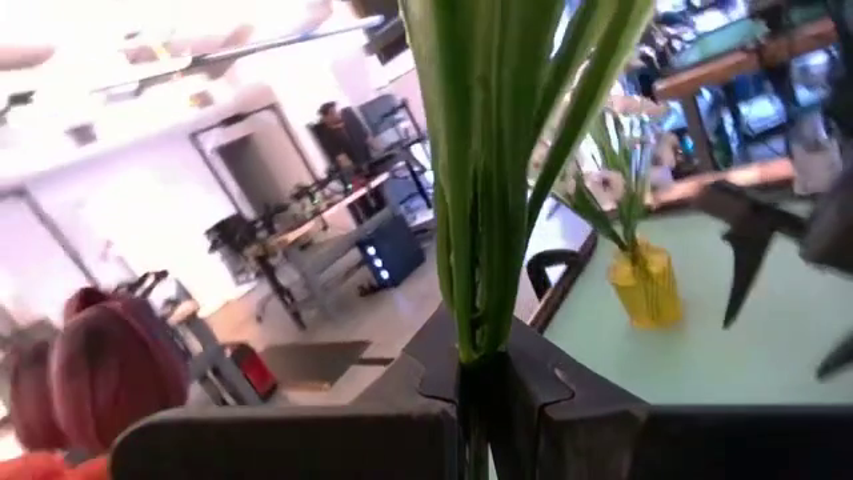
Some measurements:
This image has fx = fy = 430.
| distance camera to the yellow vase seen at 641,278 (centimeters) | 49 |
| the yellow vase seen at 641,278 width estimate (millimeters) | 65 |
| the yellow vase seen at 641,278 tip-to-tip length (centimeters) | 9 |
